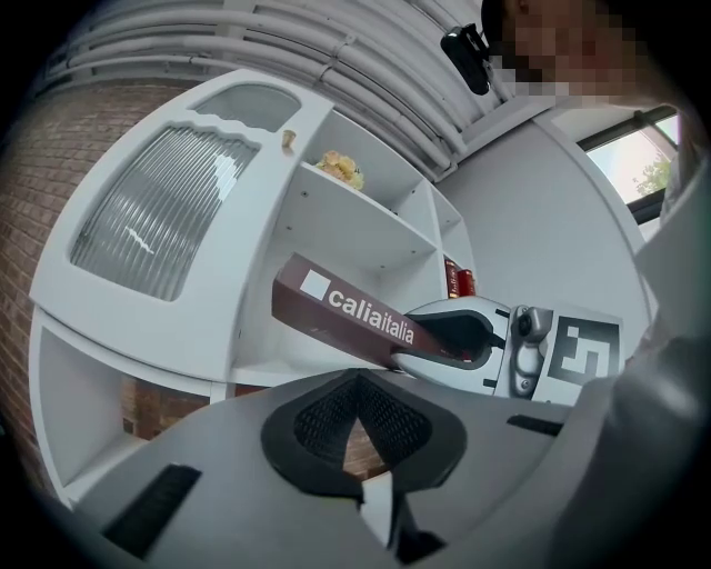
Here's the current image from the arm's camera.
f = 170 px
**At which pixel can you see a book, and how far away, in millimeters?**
357,313, 140 millimetres

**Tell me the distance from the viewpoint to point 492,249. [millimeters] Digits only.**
806

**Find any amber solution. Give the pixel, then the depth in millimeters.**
not in view

